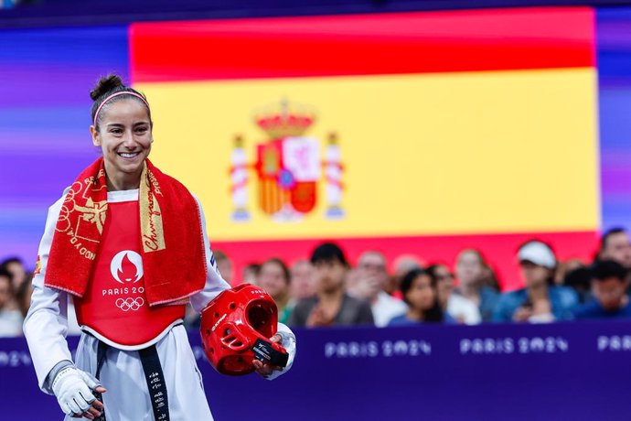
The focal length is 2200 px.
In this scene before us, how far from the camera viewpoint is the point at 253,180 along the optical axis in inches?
617

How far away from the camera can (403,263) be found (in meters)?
15.2

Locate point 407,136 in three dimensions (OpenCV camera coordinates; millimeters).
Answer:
(650, -521, 15586)

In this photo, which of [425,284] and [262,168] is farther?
[262,168]

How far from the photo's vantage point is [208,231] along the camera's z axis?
50.4 ft

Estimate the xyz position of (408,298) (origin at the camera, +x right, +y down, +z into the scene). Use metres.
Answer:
(0.56, 0.53, 13.18)

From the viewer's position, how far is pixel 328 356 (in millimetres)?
11953

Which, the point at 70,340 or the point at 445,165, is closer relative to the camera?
the point at 70,340

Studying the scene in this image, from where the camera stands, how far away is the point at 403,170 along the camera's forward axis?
15.6m

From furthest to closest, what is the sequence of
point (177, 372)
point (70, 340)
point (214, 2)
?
point (214, 2), point (70, 340), point (177, 372)

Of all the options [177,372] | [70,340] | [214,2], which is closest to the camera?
[177,372]

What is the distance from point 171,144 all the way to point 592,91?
296 centimetres

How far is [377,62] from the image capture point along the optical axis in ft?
50.8

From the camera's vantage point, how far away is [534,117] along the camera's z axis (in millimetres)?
15336

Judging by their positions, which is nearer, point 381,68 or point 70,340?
point 70,340

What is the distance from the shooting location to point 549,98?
15.3m

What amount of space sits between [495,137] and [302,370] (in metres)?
3.92

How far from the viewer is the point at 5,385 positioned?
468 inches

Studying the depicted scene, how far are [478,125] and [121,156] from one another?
29.8ft

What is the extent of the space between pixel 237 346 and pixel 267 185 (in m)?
9.16

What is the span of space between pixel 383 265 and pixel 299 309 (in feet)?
5.33

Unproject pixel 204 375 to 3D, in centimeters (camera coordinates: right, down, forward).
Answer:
(-60, 90, 1195)

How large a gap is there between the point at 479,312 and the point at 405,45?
225 centimetres
